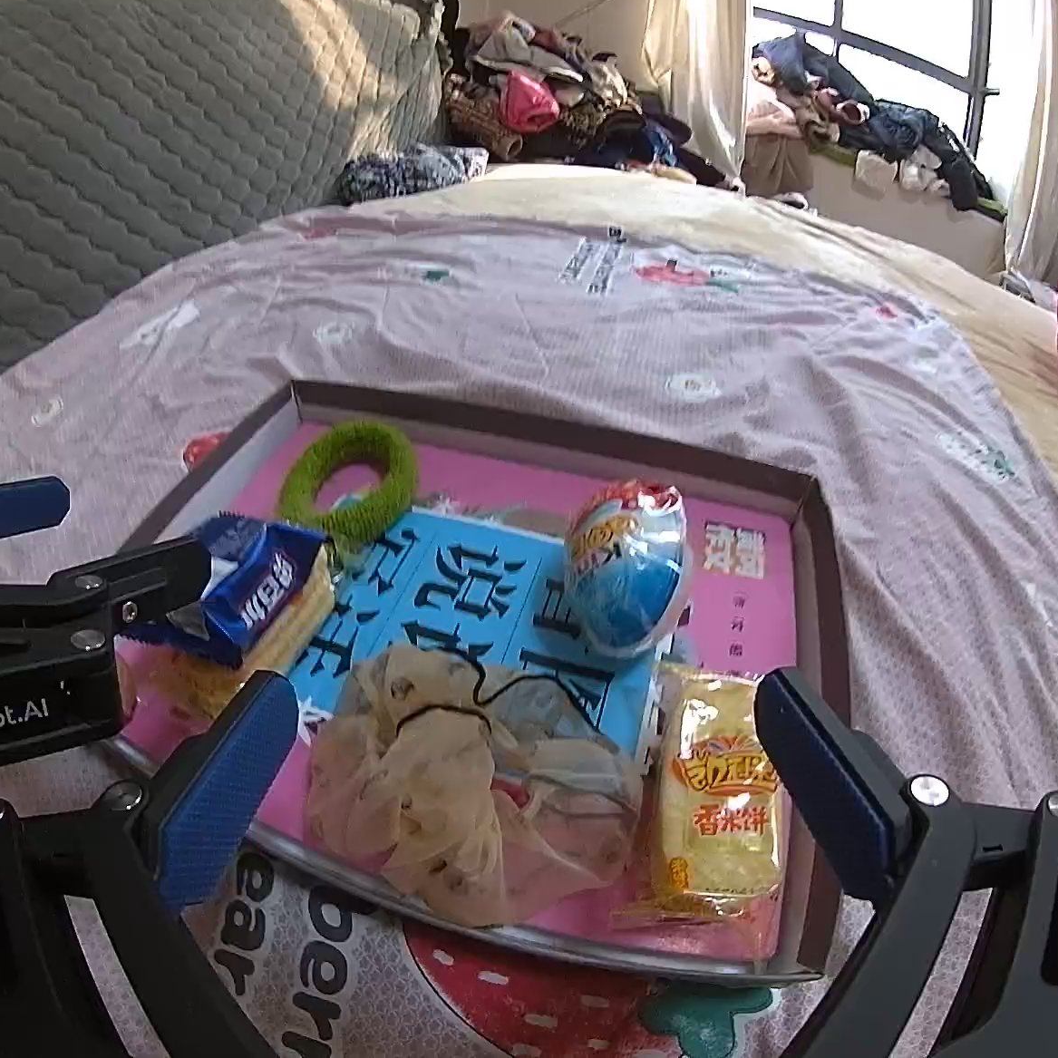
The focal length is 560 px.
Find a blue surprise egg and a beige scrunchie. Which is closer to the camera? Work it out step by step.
Blue surprise egg: pixel (626, 568), depth ≈ 18.3 cm
Beige scrunchie: pixel (473, 786), depth ≈ 12.9 cm
Depths: 12.9 < 18.3
Closer to the camera: beige scrunchie
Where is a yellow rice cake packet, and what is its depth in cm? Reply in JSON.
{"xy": [722, 786], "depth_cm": 14.4}
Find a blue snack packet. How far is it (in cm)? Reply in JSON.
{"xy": [260, 581], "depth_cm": 17.5}
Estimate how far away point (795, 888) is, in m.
0.13
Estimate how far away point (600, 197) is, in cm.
94.7
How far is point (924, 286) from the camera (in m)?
0.75
